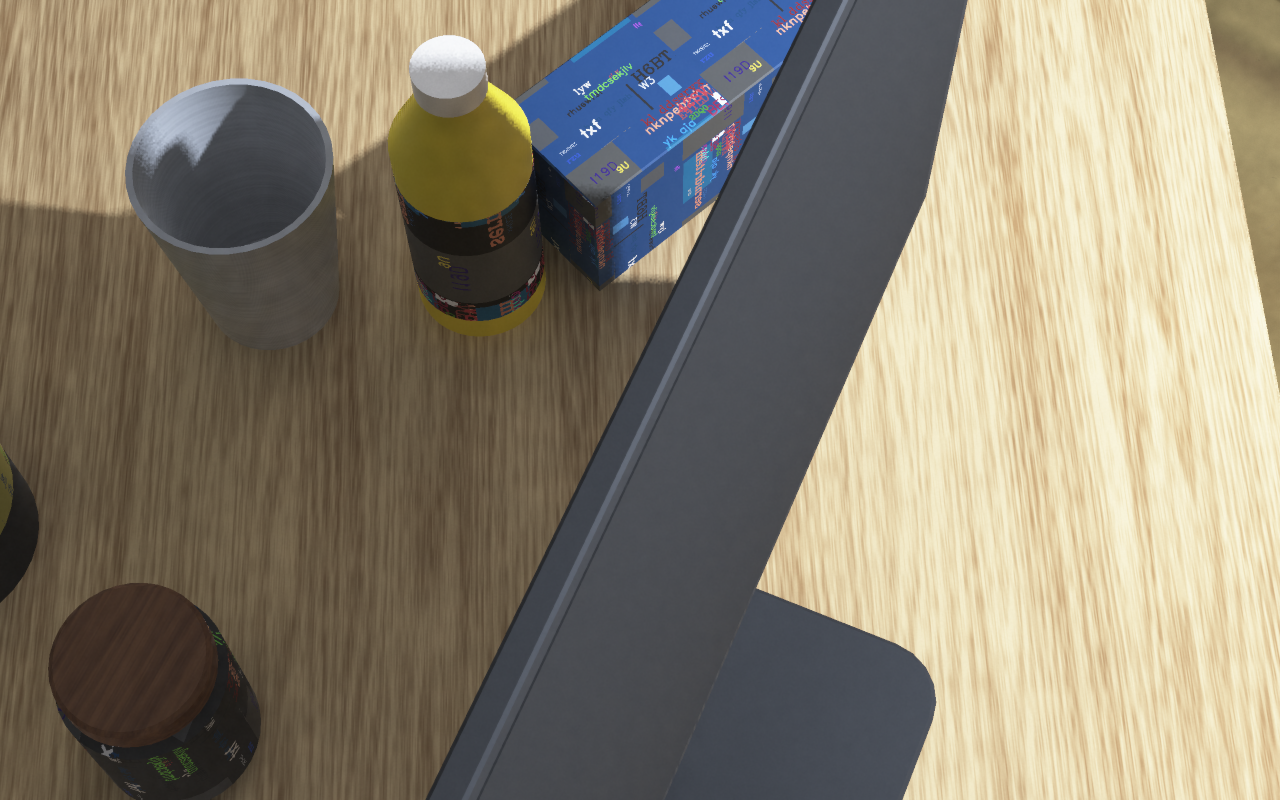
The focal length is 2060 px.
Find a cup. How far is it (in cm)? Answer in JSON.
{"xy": [243, 194], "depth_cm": 93.5}
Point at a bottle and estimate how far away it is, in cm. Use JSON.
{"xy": [467, 192], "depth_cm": 83.6}
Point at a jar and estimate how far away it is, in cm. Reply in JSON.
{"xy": [154, 693], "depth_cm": 77.0}
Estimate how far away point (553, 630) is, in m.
0.439
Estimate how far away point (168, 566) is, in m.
0.896
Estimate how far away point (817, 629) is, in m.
0.869
